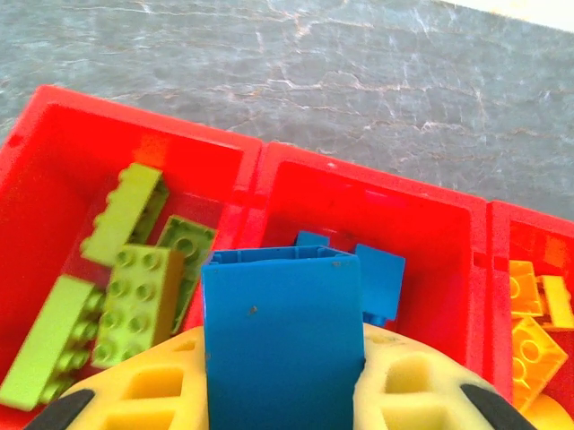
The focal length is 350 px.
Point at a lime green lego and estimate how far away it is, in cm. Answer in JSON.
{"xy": [55, 351], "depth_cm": 18.1}
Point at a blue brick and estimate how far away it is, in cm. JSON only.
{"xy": [306, 237], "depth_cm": 21.5}
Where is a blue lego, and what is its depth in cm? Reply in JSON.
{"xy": [285, 348], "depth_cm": 6.9}
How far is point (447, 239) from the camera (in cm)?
19.7
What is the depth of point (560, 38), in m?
0.34
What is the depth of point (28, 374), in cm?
17.7
